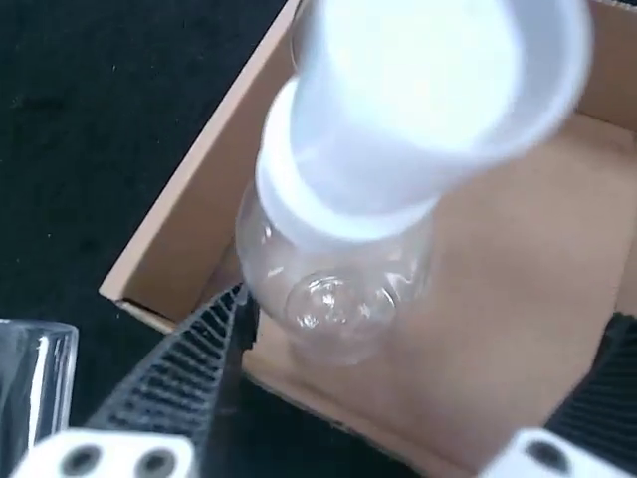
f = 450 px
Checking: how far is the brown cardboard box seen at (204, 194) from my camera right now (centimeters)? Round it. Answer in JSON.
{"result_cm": 14}
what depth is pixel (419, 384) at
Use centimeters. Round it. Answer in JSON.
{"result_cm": 16}
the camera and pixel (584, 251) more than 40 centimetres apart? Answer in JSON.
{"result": false}
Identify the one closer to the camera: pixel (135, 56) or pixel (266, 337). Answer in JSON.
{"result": "pixel (266, 337)"}
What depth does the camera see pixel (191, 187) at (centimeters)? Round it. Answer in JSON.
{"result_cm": 13}
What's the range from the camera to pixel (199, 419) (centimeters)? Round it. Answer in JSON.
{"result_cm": 8}
